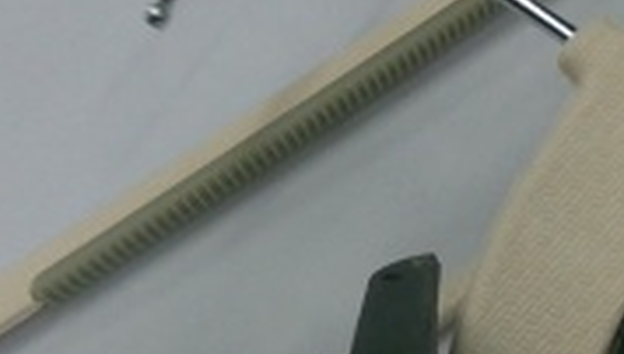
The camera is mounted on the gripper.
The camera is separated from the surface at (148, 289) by 15.9 centimeters.
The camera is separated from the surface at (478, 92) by 15.9 centimeters.
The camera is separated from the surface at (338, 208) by 15.5 centimeters.
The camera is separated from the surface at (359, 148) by 16.1 centimeters.
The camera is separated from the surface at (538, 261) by 8.0 centimeters.
